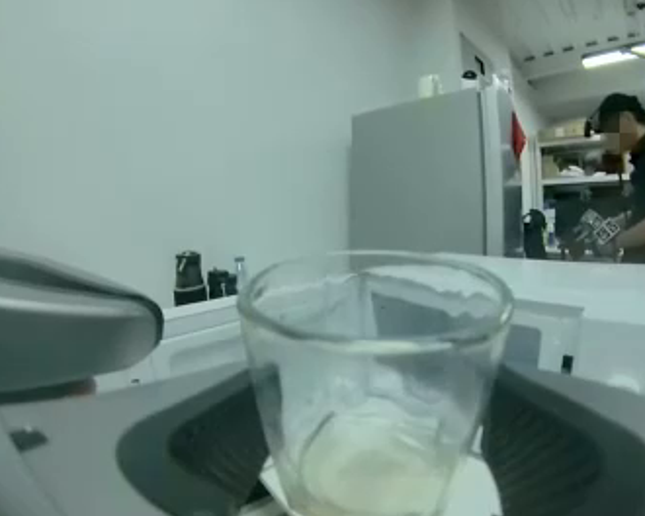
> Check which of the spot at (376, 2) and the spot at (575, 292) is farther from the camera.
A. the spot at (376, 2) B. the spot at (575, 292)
A.
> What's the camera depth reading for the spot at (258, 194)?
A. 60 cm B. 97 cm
B.
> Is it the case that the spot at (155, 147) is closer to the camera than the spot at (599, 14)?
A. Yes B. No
A.
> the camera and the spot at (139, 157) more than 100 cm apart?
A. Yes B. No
B.
